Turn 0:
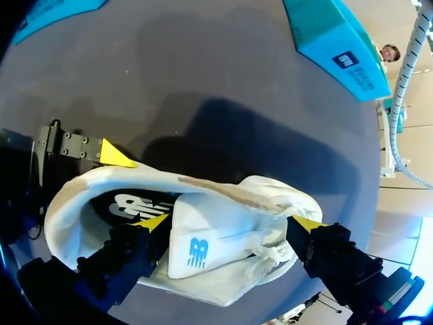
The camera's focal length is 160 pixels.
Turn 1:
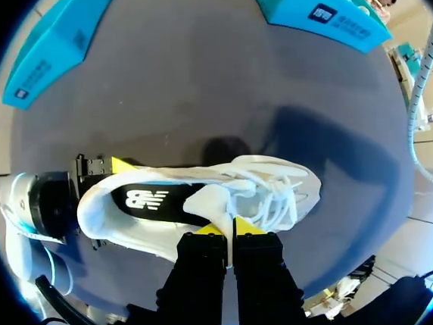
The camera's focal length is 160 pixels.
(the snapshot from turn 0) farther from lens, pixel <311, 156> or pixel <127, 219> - pixel <311, 156>
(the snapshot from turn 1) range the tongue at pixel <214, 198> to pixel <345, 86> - 358 mm
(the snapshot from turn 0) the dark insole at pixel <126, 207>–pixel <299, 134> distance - 261 mm
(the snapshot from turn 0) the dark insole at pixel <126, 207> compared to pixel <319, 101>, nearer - the dark insole at pixel <126, 207>
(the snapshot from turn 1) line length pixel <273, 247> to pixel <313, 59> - 338 mm
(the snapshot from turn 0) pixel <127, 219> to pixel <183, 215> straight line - 72 mm
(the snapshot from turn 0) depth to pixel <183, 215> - 92 mm
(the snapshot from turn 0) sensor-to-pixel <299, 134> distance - 237 mm
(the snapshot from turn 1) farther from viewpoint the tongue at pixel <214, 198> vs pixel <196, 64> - pixel <196, 64>
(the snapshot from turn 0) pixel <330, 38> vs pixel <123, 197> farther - pixel <330, 38>
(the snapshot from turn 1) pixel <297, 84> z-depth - 227 mm
